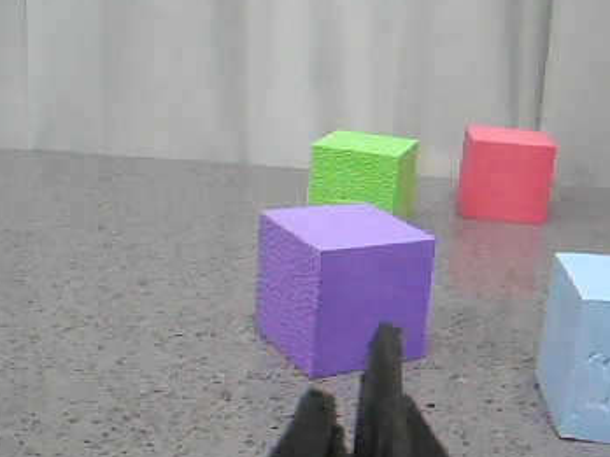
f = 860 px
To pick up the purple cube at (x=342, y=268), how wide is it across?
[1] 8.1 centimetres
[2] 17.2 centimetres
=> [1]
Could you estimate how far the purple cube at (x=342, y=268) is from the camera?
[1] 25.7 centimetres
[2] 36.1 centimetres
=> [2]
